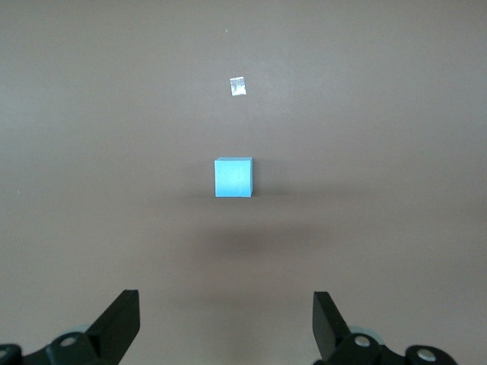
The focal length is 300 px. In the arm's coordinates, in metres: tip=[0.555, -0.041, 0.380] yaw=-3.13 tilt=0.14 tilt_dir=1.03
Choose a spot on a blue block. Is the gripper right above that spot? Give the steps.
Blue block: at (232, 170)
Spot straight below the gripper: (256, 175)
Offset right in the image ~ -0.036 m
Offset up in the image ~ 0.020 m
Image right, in the arm's axes = (cos(yaw), sin(yaw)) = (cos(-3.13), sin(-3.13)) = (-1.000, -0.012)
Image up, in the arm's axes = (-sin(yaw), cos(yaw)) = (0.012, -1.000)
Move = offset right * image right + offset up * image up = -0.036 * (-1.000, -0.012) + 0.020 * (0.012, -1.000) = (0.036, -0.020) m
Goal = tip + move = (0.555, -0.041) + (0.036, -0.020) = (0.591, -0.061) m
Distance to move = sqrt(0.036**2 + (-0.020)**2) = 0.041 m
Lined up (within 0.02 m)? 0.041 >= 0.02, so no
